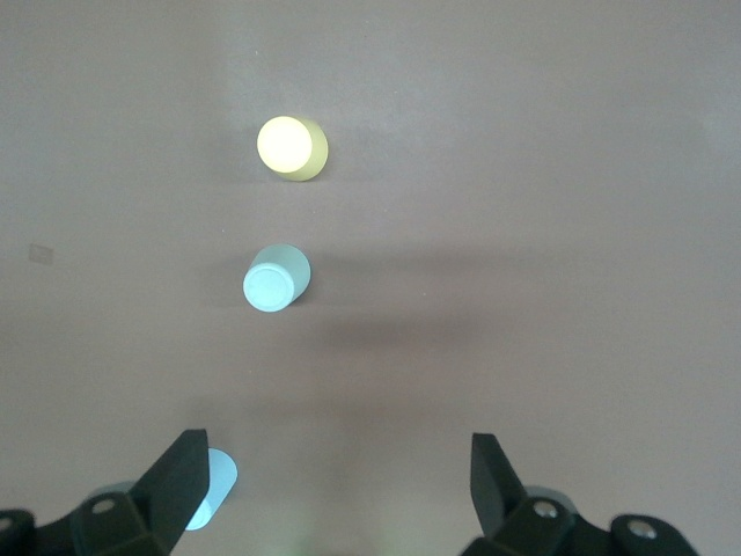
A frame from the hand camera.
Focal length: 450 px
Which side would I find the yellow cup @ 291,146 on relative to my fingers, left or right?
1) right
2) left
2
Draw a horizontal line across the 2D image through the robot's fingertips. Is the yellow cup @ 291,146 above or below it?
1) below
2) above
2
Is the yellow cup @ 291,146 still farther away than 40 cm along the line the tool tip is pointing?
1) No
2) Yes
1
